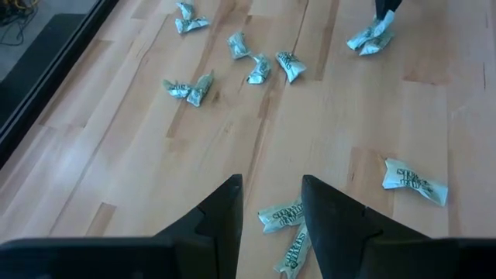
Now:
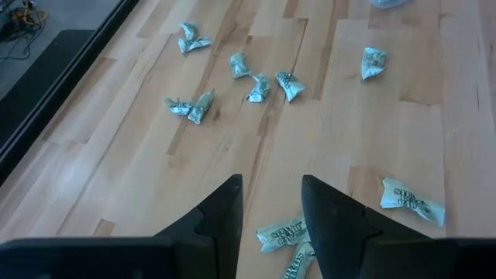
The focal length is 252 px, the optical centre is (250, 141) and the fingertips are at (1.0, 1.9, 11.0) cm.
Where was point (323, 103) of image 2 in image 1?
[325, 84]
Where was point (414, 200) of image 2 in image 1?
[417, 180]
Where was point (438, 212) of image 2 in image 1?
[440, 192]
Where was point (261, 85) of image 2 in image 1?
[261, 66]
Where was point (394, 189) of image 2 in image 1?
[396, 169]
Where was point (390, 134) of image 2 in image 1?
[394, 114]
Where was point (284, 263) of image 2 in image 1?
[286, 243]
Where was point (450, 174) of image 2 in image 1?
[454, 154]
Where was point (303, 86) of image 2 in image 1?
[304, 66]
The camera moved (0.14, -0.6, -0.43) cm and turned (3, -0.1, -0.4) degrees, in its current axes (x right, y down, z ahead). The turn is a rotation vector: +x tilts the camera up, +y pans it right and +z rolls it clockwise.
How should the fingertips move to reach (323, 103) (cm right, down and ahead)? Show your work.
Same point in image 1: (325, 84)
Lens distortion: small
Corrected for the turn = (325, 84) rotated by (-3, 0.1, 0.4) degrees = (325, 98)
Shift in y = 98 - 103 = -5 px, too small to triangulate
Depth ~ 30.9 cm
Right of the camera = (x - centre x) * depth / focal length = (323 - 250) * 30.9 / 252 = 9.0 cm
Down from the camera = (y - centre y) * depth / focal length = (103 - 141) * 30.9 / 252 = -4.7 cm
From the fingertips = (right, down, depth) - fingertips = (9.0, -4.7, 30.9) - (1.0, 1.9, 11.0) = (8.0, -6.6, 19.9) cm
If I closed now, would that point be between the fingertips? no
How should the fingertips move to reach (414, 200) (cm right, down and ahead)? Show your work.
Same point in image 1: (417, 180)
Lens distortion: small
Corrected for the turn = (417, 180) rotated by (-3, 0.1, 0.4) degrees = (419, 195)
Shift in x = 419 - 414 = 5 px, too small to triangulate
Depth ~ 22.7 cm
Right of the camera ~ 15.0 cm
Down from the camera ~ 5.3 cm
From the fingertips = (right, down, depth) - fingertips = (15.0, 5.3, 22.7) - (1.0, 1.9, 11.0) = (14.0, 3.4, 11.7) cm
If I closed now, would that point be between the fingertips? no
